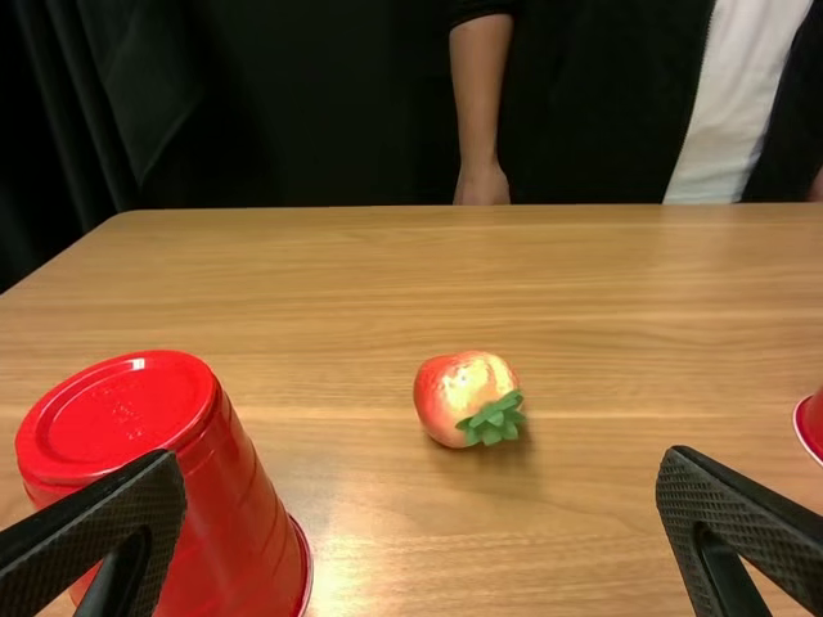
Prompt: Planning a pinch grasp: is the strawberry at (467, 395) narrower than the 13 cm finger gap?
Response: yes

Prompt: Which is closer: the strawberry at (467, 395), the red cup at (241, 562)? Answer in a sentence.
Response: Checking the strawberry at (467, 395) against the red cup at (241, 562), the one with less depth is the red cup.

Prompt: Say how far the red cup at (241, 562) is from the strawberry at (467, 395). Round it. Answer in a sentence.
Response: The estimated distance from the strawberry at (467, 395) to the red cup at (241, 562) is 13 cm.

